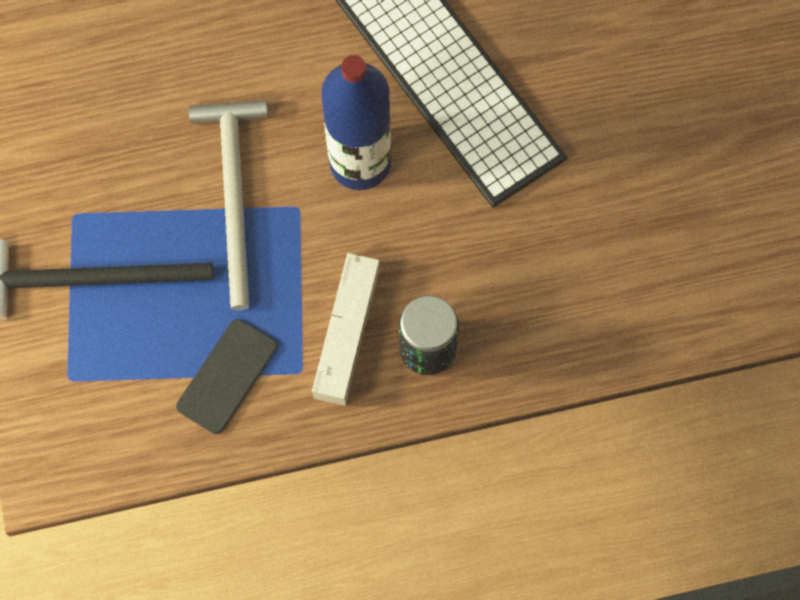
How far is the phone at (226, 376) from where the picture was taken? Report lengths in feet.
7.2
i need the depth for the hammer at (232, 184)
Report lengths in feet.
7.4
Is the bottle at (357, 123) more than 4 ft from where the picture was taken?
yes
Depth check: is the surface at (353, 68) in front of the surface at (128, 38) from the camera's point of view?
yes
Find the depth of the jar at (428, 335). Report lengths in feet.
6.9
How far from the camera would you say the surface at (241, 192) is? Report lengths in feet.
7.4
How far into the scene is the surface at (23, 463), counting from the camera? Report lengths in feet.
7.1
Am I right that the surface at (347, 366) is closer to the camera than the surface at (460, 443), or not?
yes
